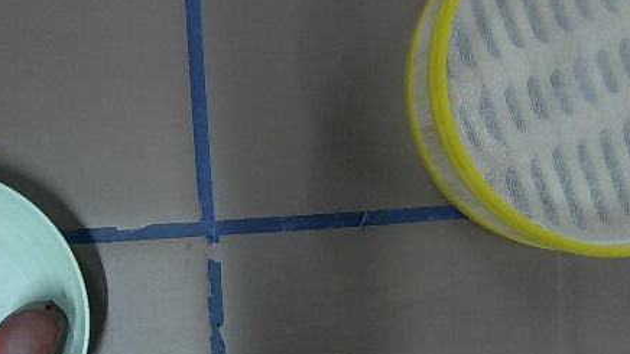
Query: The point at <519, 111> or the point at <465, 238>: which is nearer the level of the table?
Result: the point at <465, 238>
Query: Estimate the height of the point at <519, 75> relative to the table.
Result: 0.031 metres
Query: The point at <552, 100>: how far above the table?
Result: 0.031 metres
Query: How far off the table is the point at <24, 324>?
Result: 0.041 metres
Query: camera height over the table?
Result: 0.455 metres
